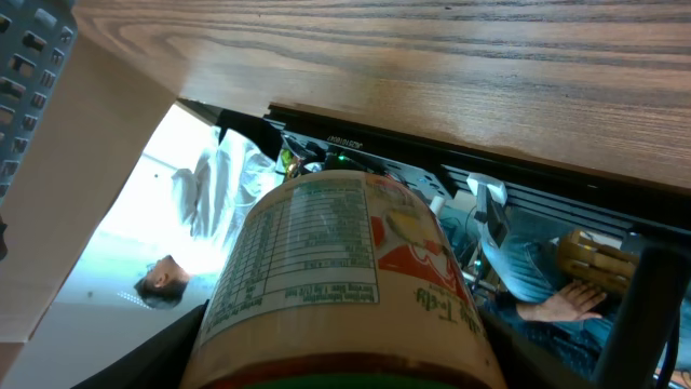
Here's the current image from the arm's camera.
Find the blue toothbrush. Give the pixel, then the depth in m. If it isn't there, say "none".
none
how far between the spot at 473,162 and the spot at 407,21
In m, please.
0.134
